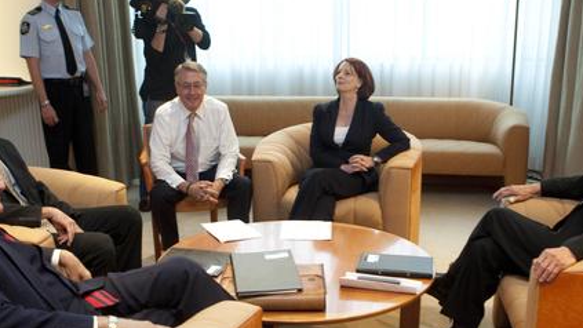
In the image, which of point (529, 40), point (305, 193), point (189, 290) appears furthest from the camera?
point (529, 40)

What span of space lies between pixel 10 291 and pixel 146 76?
10.1 feet

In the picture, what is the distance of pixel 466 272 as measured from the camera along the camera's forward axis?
2659mm

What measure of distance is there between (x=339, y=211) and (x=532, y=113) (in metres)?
2.44

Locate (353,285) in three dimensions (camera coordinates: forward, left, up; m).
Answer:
(2.43, -0.22, -0.43)

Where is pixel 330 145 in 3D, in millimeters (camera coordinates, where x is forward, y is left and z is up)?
(3800, -210, 101)

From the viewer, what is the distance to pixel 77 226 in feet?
9.89

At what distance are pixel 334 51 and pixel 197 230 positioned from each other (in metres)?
1.92

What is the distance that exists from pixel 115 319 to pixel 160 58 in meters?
3.09

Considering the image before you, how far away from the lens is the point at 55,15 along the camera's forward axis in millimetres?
4346

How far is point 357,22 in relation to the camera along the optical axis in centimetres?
537

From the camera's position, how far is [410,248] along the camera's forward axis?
2.80 m

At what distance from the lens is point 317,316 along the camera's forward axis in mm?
2215

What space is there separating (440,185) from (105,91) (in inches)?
101

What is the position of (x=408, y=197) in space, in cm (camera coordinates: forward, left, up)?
(338, -57, -16)

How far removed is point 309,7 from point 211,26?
790 mm

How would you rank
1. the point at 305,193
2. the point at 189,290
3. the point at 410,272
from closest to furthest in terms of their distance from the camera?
the point at 189,290 → the point at 410,272 → the point at 305,193

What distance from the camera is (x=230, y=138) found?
3671 millimetres

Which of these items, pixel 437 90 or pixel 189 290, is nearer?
pixel 189 290

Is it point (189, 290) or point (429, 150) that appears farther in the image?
point (429, 150)

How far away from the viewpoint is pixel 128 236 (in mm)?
3189

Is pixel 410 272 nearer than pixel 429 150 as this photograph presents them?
Yes

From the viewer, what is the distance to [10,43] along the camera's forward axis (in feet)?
16.7
